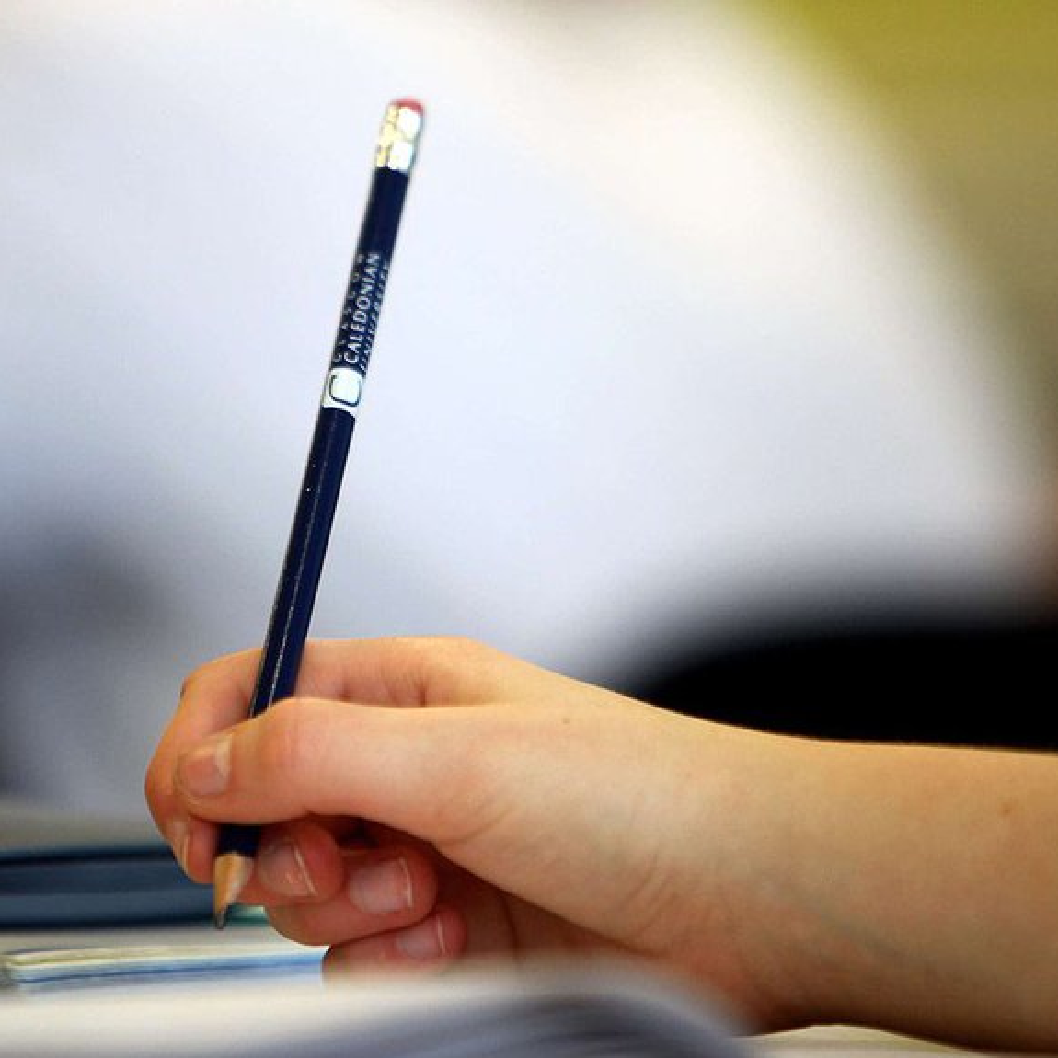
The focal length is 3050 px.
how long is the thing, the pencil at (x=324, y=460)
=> 180 millimeters
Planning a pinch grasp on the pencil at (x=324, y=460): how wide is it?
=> 8 millimeters
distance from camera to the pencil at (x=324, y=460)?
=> 648 millimeters
